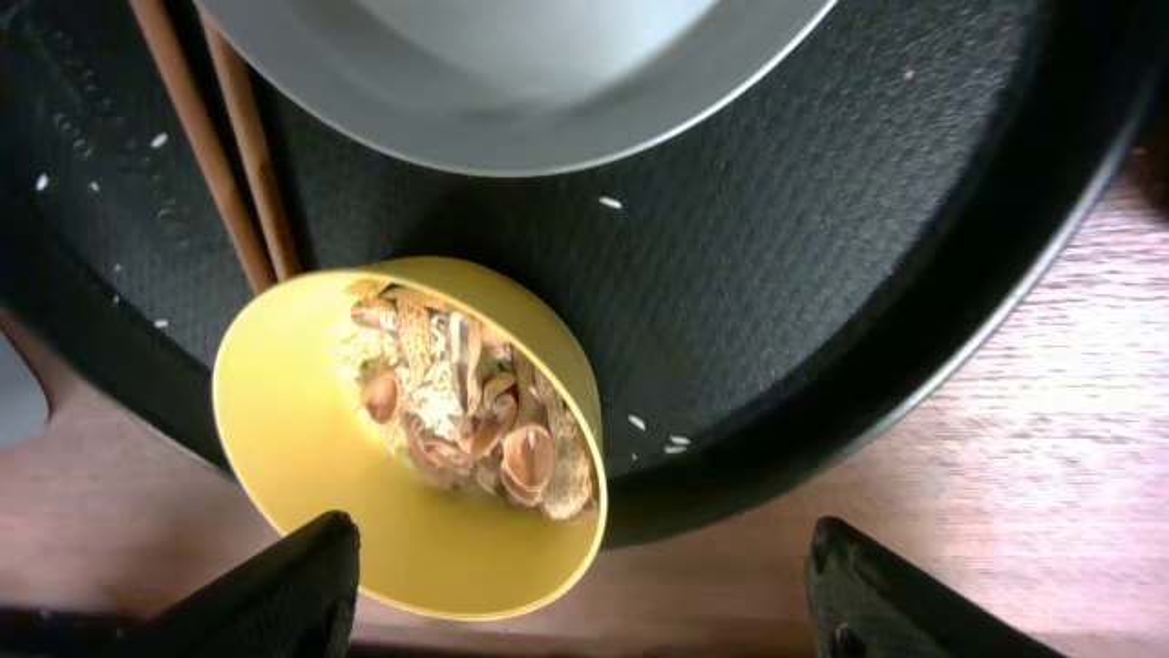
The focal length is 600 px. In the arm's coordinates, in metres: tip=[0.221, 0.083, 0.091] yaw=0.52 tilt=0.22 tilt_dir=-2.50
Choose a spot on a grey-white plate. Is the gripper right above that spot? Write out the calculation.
Grey-white plate: at (494, 88)
Where the gripper would land: (650, 306)
Gap right in the picture ≈ -0.046 m
Gap up in the picture ≈ 0.061 m
Picture right, in the arm's axes = (cos(yaw), sin(yaw)) = (cos(0.52), sin(0.52)) = (0.868, 0.497)
Picture up, in the arm's axes = (-sin(yaw), cos(yaw)) = (-0.497, 0.868)
Move = gap right × picture right + gap up × picture up = -0.046 × (0.868, 0.497) + 0.061 × (-0.497, 0.868) = (-0.070, 0.030) m
Goal = tip + move = (0.221, 0.083) + (-0.070, 0.030) = (0.151, 0.113) m
Length of the move = √((-0.070)² + 0.030²) = 0.076 m
Lined up (within 0.02 m)? 0.076 ≥ 0.02, so no
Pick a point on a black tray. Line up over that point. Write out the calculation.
Black tray: at (837, 231)
Where the gripper would land: (650, 306)
Gap right in the picture ≈ 0.048 m
Gap up in the picture ≈ 0.028 m
Picture right, in the arm's axes = (cos(yaw), sin(yaw)) = (cos(0.52), sin(0.52)) = (0.868, 0.497)
Picture up, in the arm's axes = (-sin(yaw), cos(yaw)) = (-0.497, 0.868)
Move = gap right × picture right + gap up × picture up = 0.048 × (0.868, 0.497) + 0.028 × (-0.497, 0.868) = (0.028, 0.048) m
Goal = tip + move = (0.221, 0.083) + (0.028, 0.048) = (0.249, 0.131) m
Length of the move = √(0.028² + 0.048²) = 0.056 m
Already lined up (within 0.02 m)? 0.056 ≥ 0.02, so no
